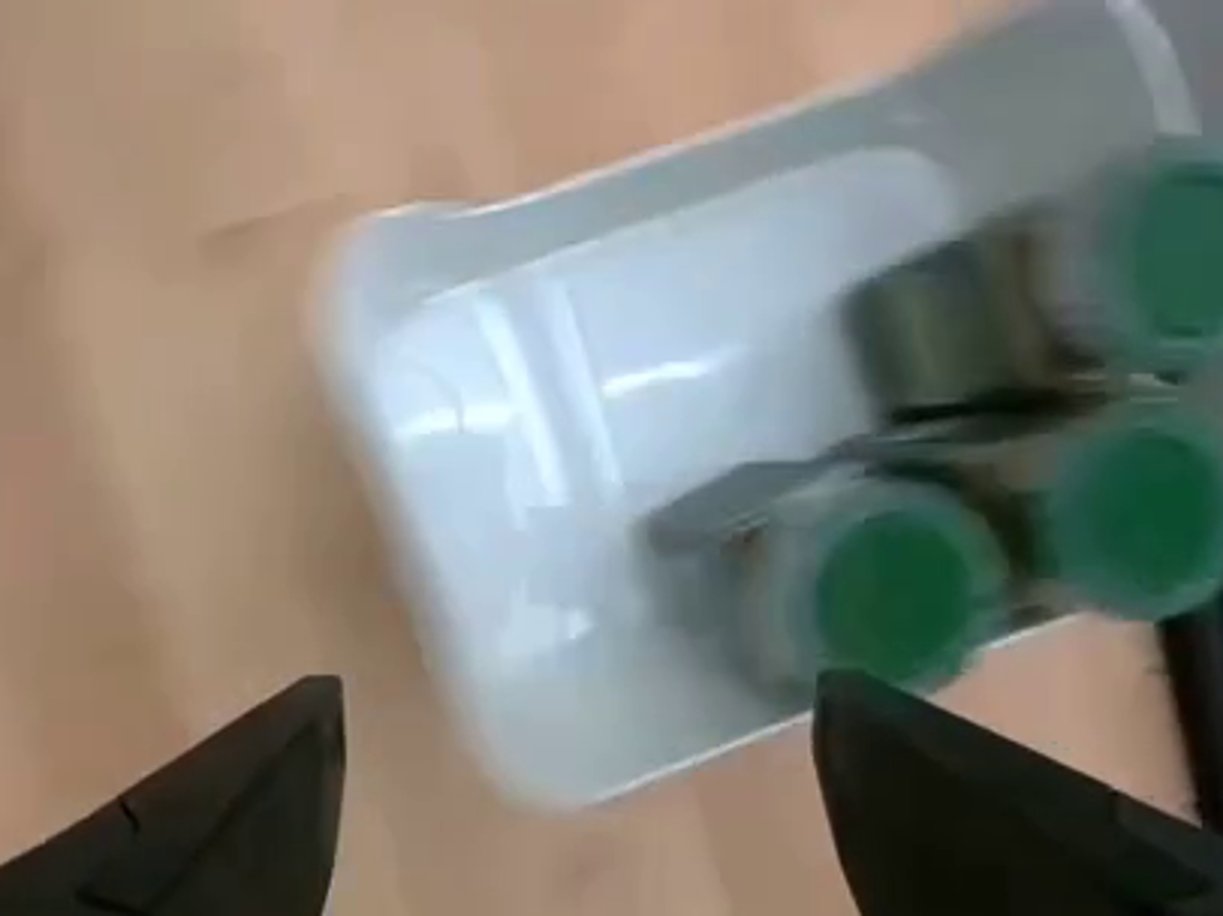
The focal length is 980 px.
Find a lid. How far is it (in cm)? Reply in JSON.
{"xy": [1146, 498], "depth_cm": 19.3}
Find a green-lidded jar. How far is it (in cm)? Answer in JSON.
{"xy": [1164, 242], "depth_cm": 19.1}
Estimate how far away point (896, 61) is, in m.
0.295
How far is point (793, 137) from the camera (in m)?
0.259
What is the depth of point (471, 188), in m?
0.290
